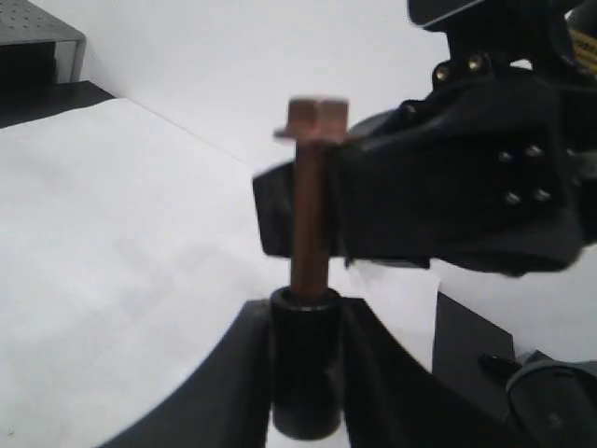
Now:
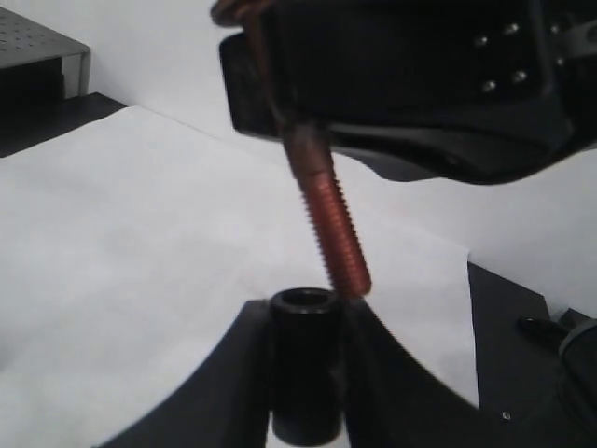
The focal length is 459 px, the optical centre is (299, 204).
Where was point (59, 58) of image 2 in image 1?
[52, 42]
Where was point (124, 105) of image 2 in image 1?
[112, 96]
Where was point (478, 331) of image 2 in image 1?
[435, 363]
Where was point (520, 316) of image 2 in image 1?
[483, 352]
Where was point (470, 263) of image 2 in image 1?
[440, 292]
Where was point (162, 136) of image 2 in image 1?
[146, 131]
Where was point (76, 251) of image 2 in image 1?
[31, 234]
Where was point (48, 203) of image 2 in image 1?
[13, 184]
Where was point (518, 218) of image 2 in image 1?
hidden
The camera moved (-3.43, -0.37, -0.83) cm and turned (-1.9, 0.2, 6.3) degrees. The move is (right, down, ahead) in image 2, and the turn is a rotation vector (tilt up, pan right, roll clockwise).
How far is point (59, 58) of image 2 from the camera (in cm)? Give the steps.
Match in image 1: (52, 42)
Lens distortion: small
With the camera's turn undone = (52, 42) rotated by (1.9, -0.2, -6.3) degrees = (30, 53)
Disparity in x = 30 - 59 = -29 px
Pixels from centre = 30 - 299 = -269 px
Depth = (focal length × move right - pixels from centre × move ahead) / disparity = (459 × (-3.43) - (-269) × (-0.83)) / (-29) = (-1574.37 - 223.27) / (-29) = -1797.64 / (-29) = 62.0 cm
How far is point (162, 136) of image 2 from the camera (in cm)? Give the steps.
Match in image 1: (146, 131)
Lens distortion: small
With the camera's turn undone = (146, 131) rotated by (1.9, -0.2, -6.3) degrees = (135, 133)
Disparity in x = 135 - 162 = -27 px
Pixels from centre = 135 - 299 = -164 px
Depth = (focal length × move right - pixels from centre × move ahead) / disparity = (459 × (-3.43) - (-164) × (-0.83)) / (-27) = (-1574.37 - 136.12) / (-27) = -1710.49 / (-27) = 63.4 cm
